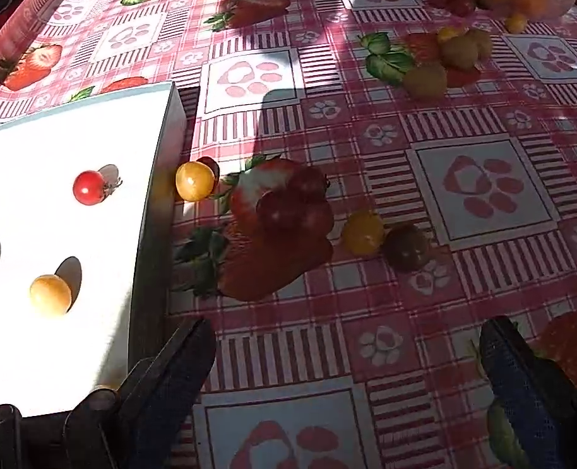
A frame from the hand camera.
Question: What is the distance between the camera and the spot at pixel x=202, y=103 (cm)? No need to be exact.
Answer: 26 cm.

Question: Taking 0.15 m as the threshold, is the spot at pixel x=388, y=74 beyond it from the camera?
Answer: Yes.

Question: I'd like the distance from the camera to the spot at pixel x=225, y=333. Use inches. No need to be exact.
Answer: 7 in.

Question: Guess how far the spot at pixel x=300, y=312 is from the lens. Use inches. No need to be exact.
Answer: 7 in.

